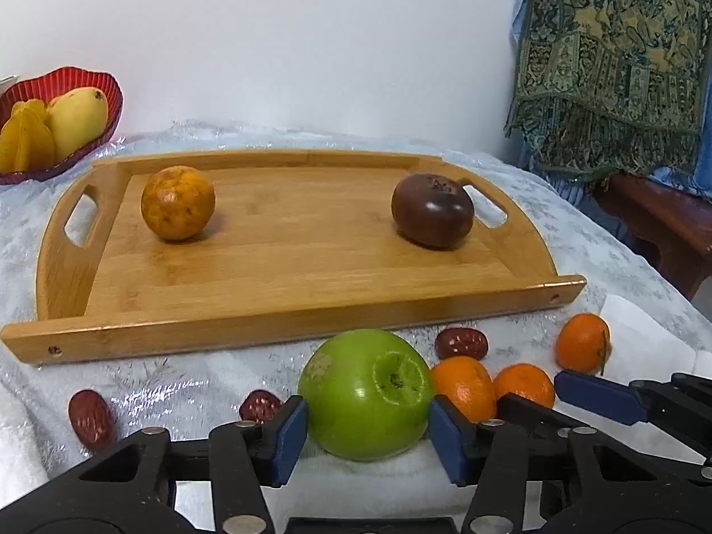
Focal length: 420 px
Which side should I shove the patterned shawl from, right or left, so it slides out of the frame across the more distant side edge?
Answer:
Right.
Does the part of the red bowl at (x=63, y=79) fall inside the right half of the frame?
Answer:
No.
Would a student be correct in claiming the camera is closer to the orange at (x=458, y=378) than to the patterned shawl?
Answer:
Yes.
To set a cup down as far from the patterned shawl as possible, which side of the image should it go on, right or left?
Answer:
Left.
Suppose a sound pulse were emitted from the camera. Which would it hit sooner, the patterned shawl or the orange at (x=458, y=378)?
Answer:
The orange.
